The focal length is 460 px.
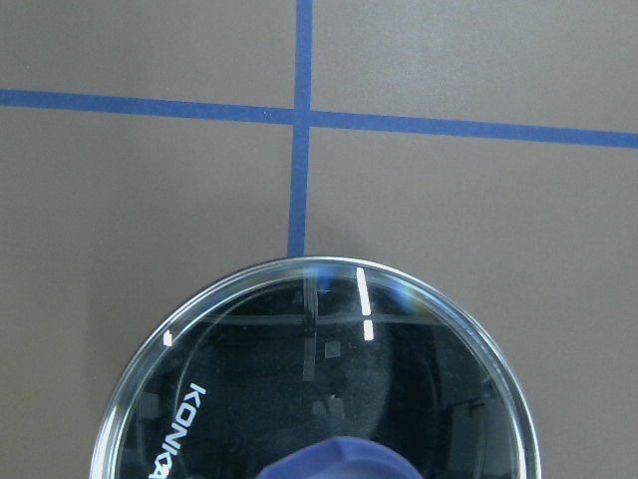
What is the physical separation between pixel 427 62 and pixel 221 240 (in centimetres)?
17.0

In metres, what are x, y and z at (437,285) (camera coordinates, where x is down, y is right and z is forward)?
(0.027, 0.072, 0.282)

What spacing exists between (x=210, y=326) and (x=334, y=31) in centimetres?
19.7

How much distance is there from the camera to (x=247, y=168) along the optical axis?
0.28 meters

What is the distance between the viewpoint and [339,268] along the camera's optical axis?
214 millimetres

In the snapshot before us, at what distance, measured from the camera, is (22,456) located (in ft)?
0.83

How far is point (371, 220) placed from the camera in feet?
0.92

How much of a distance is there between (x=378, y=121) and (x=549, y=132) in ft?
0.37

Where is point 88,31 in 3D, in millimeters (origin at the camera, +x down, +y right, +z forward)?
(-126, -138, 276)

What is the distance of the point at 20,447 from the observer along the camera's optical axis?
0.828ft

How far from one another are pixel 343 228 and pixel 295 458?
0.16 m

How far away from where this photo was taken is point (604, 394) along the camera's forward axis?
28.4cm

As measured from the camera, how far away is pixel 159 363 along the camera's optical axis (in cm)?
19.9

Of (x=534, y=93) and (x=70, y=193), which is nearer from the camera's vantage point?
(x=70, y=193)

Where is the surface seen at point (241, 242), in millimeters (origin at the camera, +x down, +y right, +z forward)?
(1, -46, 273)

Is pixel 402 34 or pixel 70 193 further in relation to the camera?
pixel 402 34

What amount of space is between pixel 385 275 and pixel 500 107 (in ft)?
0.51

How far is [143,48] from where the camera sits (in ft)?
0.91

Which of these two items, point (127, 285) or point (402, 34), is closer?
point (127, 285)

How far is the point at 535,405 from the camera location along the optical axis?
28.1 centimetres

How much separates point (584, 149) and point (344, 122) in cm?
15.7
